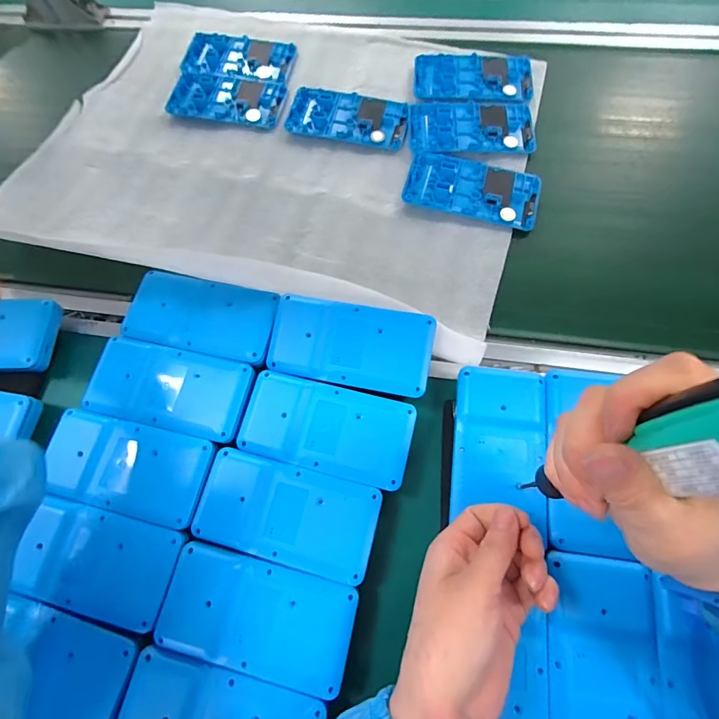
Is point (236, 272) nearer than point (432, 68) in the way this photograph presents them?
Yes

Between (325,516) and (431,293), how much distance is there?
0.718ft

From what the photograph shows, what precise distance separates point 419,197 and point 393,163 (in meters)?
0.06

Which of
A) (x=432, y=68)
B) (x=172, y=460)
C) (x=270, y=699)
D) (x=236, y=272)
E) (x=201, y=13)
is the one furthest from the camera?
(x=201, y=13)

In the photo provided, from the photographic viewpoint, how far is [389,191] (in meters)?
0.45

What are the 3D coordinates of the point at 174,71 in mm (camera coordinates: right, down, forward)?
(-233, -364, 521)

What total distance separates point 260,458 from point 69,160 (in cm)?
42.7

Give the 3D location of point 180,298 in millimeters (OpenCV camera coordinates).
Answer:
(-165, -56, 381)

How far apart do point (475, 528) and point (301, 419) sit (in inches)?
6.00

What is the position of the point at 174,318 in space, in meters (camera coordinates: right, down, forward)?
(-0.168, -0.038, 0.375)

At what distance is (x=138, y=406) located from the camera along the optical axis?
0.35 meters

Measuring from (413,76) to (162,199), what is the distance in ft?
1.08

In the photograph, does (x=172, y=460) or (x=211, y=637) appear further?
(x=172, y=460)

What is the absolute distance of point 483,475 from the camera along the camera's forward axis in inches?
12.54

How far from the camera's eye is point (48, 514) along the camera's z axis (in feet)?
1.06

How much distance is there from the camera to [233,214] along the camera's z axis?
1.433 ft

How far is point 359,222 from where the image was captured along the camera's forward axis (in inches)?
17.04

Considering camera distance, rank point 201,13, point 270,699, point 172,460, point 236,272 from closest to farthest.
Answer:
point 270,699
point 172,460
point 236,272
point 201,13

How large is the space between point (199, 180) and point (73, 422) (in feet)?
0.93

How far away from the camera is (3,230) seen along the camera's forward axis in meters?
0.40

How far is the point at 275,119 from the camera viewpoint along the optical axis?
487 millimetres

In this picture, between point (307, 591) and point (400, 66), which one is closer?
point (307, 591)

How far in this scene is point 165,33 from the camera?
1.788 ft
